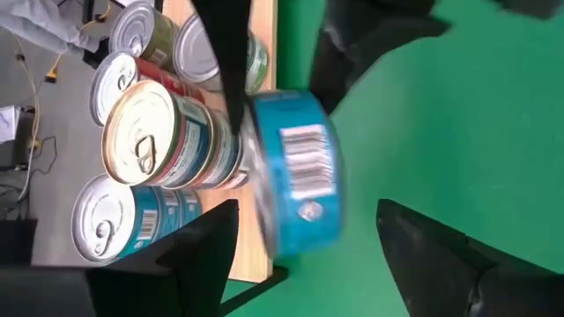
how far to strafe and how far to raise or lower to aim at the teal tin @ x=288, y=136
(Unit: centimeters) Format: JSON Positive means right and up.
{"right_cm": -0.8, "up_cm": 2.6}

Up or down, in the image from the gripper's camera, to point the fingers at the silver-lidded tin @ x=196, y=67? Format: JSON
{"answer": "up"}

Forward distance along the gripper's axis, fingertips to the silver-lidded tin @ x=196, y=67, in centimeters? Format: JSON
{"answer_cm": 21.3}

